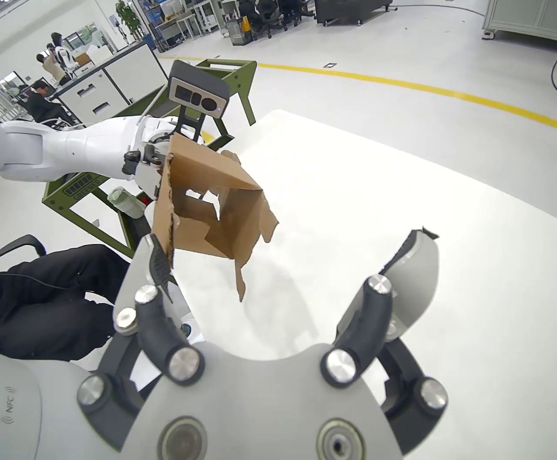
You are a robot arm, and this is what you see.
<question>Would you say pixel (142, 49) is behind pixel (382, 42), depth-wise, from the camera's view? Format: JSON</question>
<answer>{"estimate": false}</answer>
<question>how far past pixel (434, 128) is pixel (451, 40), depth-wise
Use m. Format: JSON</question>
<answer>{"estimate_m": 0.60}</answer>
<question>In this photo, does pixel (104, 38) lie less than 2 m from the point the shot was taken from? Format: JSON</question>
<answer>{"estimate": false}</answer>
<question>what is distance of pixel (48, 166) to the camera
Use m. Format: JSON</question>
<answer>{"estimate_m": 0.37}</answer>
